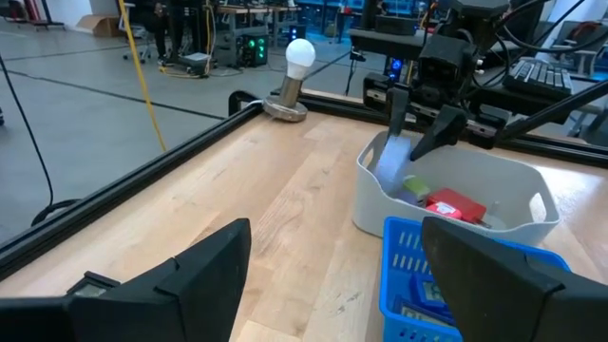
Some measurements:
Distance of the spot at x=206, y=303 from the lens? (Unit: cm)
roughly 7.2 cm

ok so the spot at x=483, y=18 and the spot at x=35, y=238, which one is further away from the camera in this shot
the spot at x=483, y=18

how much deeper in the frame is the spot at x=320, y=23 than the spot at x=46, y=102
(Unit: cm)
roughly 225.5 cm

